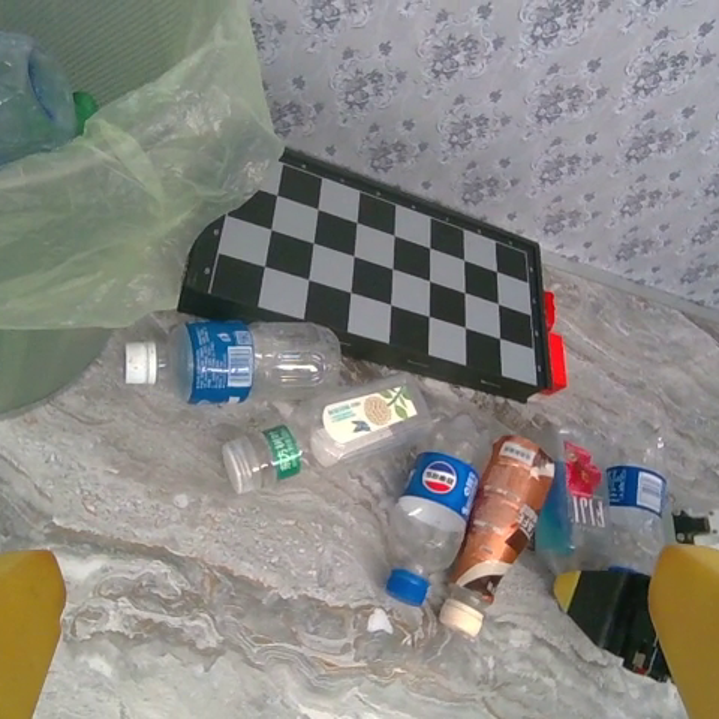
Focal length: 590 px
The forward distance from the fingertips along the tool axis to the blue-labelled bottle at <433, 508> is 11.6 in.
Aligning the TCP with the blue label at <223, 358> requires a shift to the left.
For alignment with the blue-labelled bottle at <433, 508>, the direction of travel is right.
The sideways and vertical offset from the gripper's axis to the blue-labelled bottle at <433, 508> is 2.5 in right and 9.0 in down.
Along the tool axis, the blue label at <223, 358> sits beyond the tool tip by 12.3 in.
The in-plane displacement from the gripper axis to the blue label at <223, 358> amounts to 3.7 in left and 4.3 in down.
